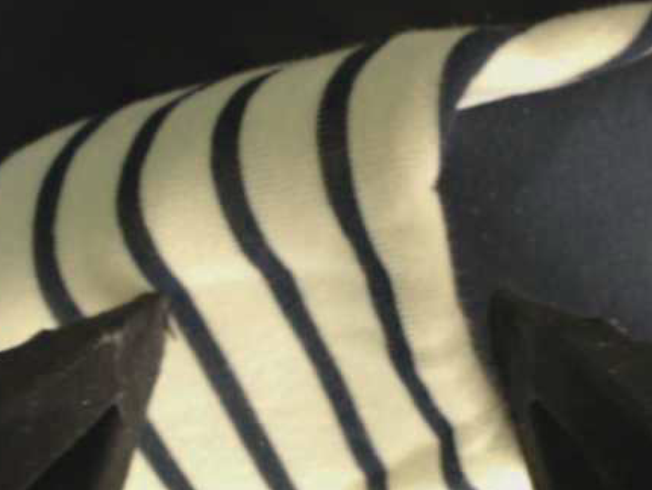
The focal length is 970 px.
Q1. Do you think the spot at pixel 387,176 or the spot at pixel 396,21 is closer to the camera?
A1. spot at pixel 387,176

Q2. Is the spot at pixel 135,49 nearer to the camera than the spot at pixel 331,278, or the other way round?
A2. spot at pixel 331,278

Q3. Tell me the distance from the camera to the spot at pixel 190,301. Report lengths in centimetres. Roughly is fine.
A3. 16

